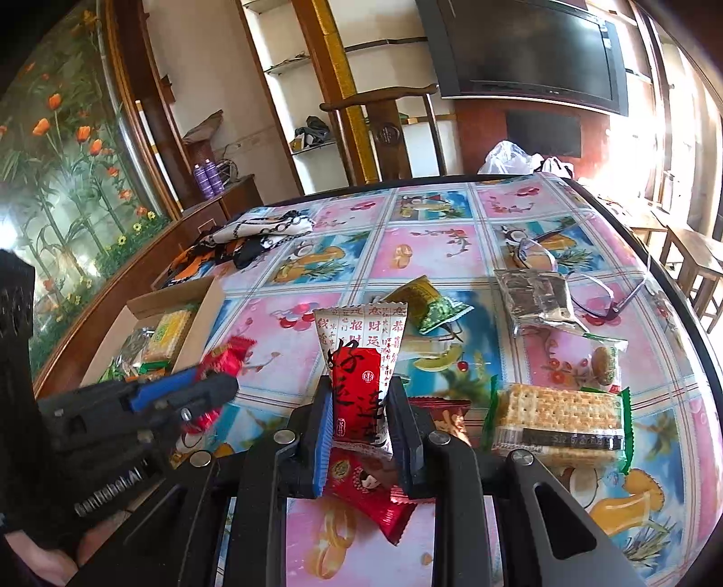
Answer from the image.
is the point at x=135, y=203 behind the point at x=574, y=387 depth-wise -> yes
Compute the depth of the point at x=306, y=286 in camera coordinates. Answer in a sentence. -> The depth is 32.5 cm.
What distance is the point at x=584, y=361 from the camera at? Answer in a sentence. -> It's roughly 16.1 cm from the lens.
